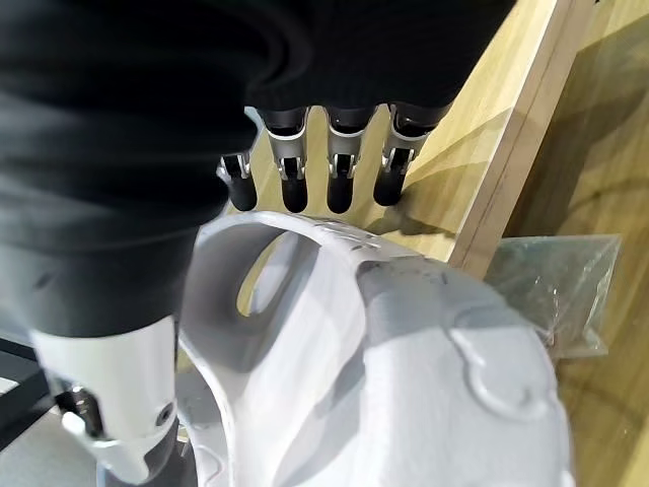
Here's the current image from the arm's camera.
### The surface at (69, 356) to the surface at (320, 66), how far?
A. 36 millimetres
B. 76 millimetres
B

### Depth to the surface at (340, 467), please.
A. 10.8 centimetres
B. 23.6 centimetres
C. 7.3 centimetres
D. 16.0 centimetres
A

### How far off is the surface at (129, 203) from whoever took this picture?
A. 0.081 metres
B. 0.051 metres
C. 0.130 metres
B

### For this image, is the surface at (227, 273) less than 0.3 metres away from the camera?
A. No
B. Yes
B

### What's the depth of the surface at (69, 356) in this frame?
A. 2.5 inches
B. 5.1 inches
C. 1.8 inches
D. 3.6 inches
A

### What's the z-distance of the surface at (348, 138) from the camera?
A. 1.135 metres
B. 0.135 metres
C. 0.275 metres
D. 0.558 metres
B

